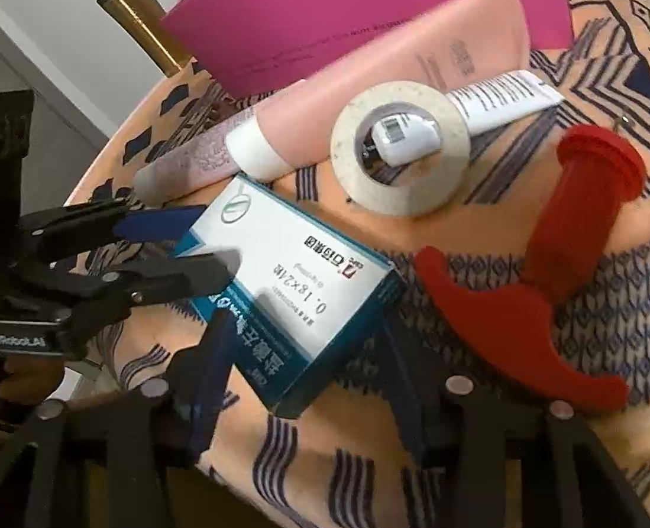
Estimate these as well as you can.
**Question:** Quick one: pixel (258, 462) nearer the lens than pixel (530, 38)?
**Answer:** Yes.

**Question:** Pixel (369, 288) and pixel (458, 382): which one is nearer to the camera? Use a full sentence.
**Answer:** Between pixel (369, 288) and pixel (458, 382), the one that comes first in depth is pixel (458, 382).

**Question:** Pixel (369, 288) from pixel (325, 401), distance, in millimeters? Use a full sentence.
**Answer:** Pixel (325, 401) lies at a distance from pixel (369, 288) of about 44 mm.

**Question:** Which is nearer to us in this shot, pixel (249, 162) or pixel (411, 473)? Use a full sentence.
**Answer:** From the camera's viewpoint, the closer of pixel (249, 162) and pixel (411, 473) is pixel (411, 473).

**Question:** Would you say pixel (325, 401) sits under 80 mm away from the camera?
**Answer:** No.

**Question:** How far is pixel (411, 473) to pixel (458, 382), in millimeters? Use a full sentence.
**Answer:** The segment joining pixel (411, 473) and pixel (458, 382) has a length of 40 mm.

